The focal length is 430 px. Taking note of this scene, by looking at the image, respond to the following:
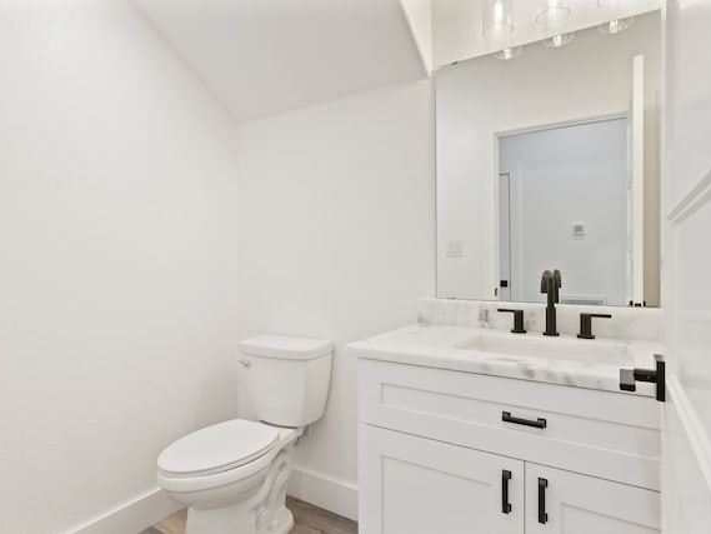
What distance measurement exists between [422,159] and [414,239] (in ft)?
1.08

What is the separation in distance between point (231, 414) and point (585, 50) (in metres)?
2.30

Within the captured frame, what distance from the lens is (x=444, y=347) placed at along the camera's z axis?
52.0 inches

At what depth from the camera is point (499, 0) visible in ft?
5.42

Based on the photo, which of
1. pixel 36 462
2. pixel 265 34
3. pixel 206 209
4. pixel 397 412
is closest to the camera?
pixel 397 412

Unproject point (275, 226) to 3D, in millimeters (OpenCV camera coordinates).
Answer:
(-411, -206, 2225)

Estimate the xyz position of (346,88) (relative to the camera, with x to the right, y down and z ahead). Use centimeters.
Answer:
(-4, -80, 194)

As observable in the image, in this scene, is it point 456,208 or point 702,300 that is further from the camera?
point 456,208

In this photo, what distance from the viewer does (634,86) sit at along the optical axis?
1413 millimetres

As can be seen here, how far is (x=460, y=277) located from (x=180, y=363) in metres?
1.37

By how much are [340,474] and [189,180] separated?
5.16 ft

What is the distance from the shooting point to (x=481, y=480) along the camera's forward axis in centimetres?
113

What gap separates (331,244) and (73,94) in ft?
3.91

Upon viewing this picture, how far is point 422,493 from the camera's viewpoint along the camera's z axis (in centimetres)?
123

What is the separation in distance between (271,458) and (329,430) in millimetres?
426

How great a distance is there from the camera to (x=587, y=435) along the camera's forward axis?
1.00 metres

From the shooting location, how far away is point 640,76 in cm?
140

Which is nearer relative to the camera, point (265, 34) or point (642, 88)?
point (642, 88)

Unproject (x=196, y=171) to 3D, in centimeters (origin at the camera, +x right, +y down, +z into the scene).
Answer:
(-79, -48, 216)

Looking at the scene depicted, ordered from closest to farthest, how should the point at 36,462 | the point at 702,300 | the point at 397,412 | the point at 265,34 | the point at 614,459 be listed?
the point at 702,300 → the point at 614,459 → the point at 397,412 → the point at 36,462 → the point at 265,34

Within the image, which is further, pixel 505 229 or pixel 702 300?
pixel 505 229

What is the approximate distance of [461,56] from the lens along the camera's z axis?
174cm

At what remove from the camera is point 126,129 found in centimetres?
185
